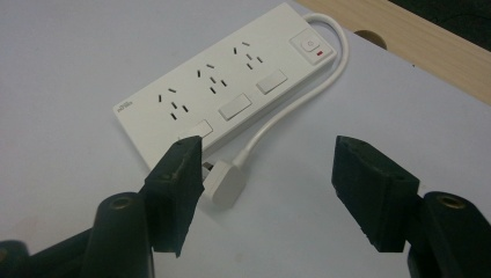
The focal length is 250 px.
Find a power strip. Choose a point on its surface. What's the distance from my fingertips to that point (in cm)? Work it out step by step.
Where the fingertips would meet: at (265, 153), depth ≈ 11.2 cm
Power strip: at (212, 96), depth ≈ 23.7 cm
Ahead = object depth - fingertip depth = 23.7 - 11.2 = 12.5 cm
Right of the fingertips ≈ -3.9 cm
Down from the fingertips ≈ -4.6 cm
Distance = √(ahead² + right² + down²) = √(12.5² + (-3.9)² + (-4.6)²) = 13.9 cm
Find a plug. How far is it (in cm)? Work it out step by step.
Position in the image: (224, 182)
Edges: (214, 202), (232, 164)
Size in pixels = √((232 - 214)² + (202 - 164)²) = 42 px
True size ≈ 3.3 cm
Depth = focal length × true size / size in pixels = 250 × 3.3 / 42 = 19.6 cm
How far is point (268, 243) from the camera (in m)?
0.219
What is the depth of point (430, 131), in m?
0.251
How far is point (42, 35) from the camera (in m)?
0.288
